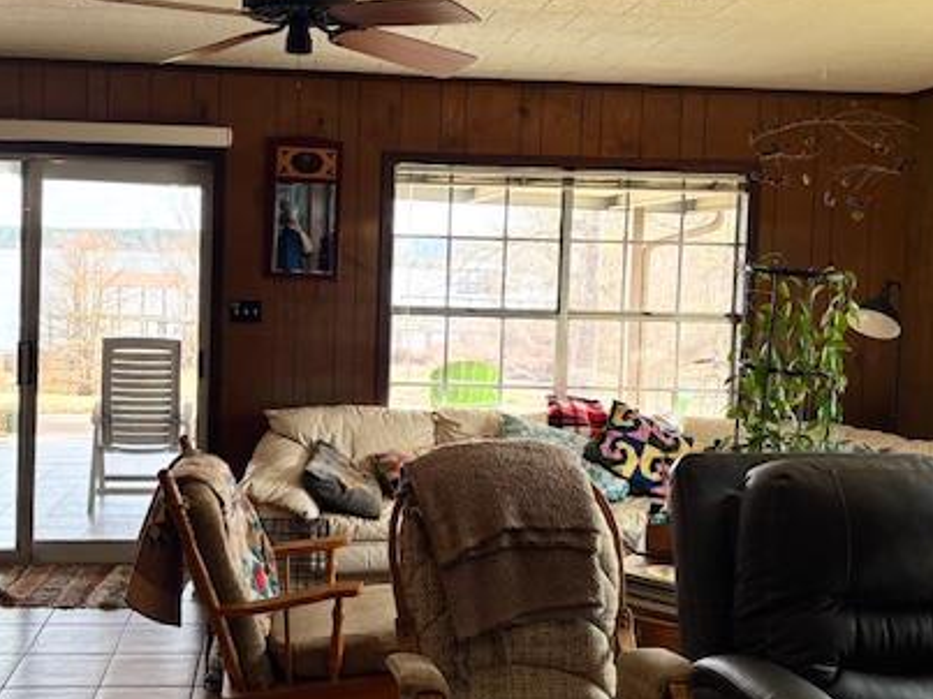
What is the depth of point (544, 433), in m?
4.820
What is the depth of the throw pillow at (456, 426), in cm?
487.1
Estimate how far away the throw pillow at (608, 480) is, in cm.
463.9
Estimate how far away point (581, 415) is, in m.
5.035
